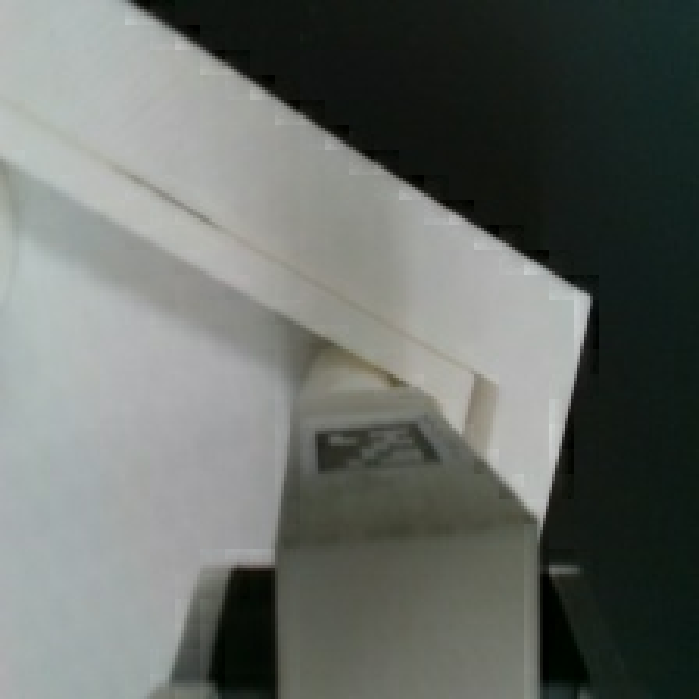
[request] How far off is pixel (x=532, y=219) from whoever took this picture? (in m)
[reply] 0.155 m
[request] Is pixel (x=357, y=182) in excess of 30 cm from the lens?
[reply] No
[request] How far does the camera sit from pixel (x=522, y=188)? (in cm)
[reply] 15.3 cm
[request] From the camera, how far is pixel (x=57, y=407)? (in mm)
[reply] 144 mm
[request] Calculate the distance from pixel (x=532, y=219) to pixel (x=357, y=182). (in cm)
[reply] 6.4 cm
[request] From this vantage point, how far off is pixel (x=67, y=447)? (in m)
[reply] 0.145 m
